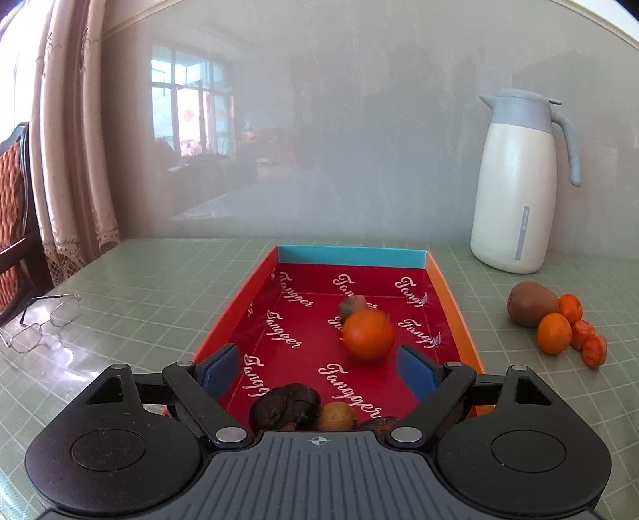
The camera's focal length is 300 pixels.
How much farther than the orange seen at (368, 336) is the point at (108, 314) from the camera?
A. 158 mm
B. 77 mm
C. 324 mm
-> B.
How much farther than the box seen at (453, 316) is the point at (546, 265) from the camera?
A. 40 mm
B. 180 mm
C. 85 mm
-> B.
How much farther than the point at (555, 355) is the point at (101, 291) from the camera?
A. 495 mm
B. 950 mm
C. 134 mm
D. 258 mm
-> C.
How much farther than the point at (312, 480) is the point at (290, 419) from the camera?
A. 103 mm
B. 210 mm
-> A.
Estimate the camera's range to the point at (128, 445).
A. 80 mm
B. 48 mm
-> B.
